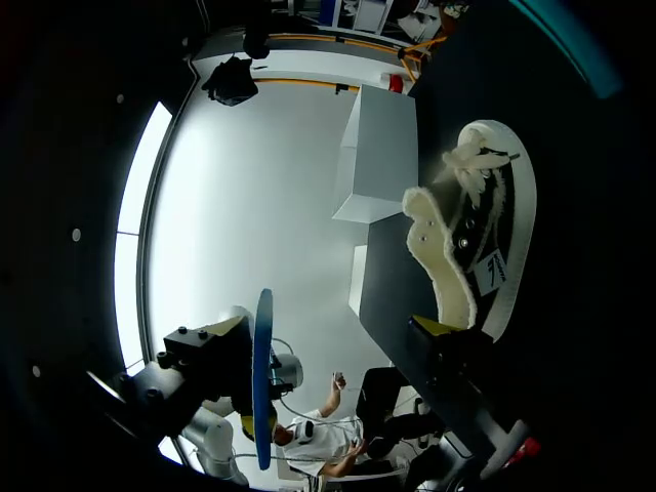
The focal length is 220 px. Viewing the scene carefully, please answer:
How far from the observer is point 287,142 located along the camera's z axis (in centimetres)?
161.3

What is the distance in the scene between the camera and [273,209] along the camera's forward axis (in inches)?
62.66

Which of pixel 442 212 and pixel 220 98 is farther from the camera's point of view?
pixel 220 98

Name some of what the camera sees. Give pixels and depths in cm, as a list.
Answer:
- shoe [483, 237]: 15.1 cm

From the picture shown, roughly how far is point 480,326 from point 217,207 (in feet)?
5.837

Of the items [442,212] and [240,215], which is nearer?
[442,212]

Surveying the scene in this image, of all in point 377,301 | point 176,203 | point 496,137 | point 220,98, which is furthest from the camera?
point 176,203

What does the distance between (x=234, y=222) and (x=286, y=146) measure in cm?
74.7

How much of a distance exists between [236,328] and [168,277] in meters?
1.946

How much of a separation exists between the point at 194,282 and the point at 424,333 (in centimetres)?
184.3

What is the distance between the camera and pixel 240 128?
1591 mm

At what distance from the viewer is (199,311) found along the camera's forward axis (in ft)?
4.867

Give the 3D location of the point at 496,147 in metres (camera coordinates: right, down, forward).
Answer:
(0.157, -0.091, 0.142)

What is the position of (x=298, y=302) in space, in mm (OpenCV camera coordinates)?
(-234, 442, 1573)

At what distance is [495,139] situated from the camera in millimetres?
142

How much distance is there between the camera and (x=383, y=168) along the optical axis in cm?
40.7

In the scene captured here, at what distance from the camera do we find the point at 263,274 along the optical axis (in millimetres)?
1560

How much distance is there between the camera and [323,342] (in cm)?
156.8
